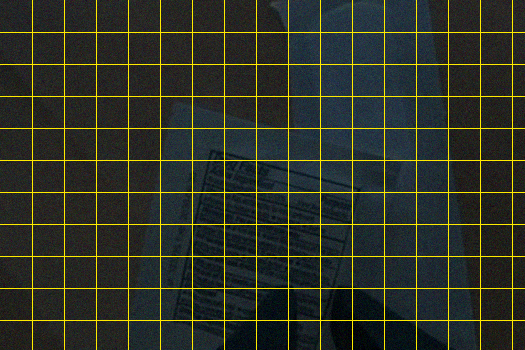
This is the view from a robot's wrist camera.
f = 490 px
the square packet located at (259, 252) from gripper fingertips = 2.0 centimetres
